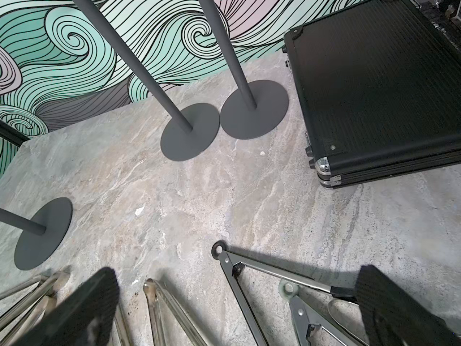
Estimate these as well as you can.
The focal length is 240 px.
Q1. Distance from the jaw tips to the black case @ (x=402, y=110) along the approach axis?
A1. around 8.9 in

Q2. Find the left/right offset of the black case relative to the tips of the gripper.
A2. right: 8.3 in

Q3. Tell me the distance from the viewpoint to the pole @ (x=123, y=48).
A3. around 14.0 in

Q4. Going by the picture from the wrist, should the gripper shift up or shift down to point at the pole @ (x=123, y=48)?
A4. up

Q5. Tell me the sideways distance I'd have to cover to line up with the pole @ (x=123, y=48).
A5. left: 6.4 in

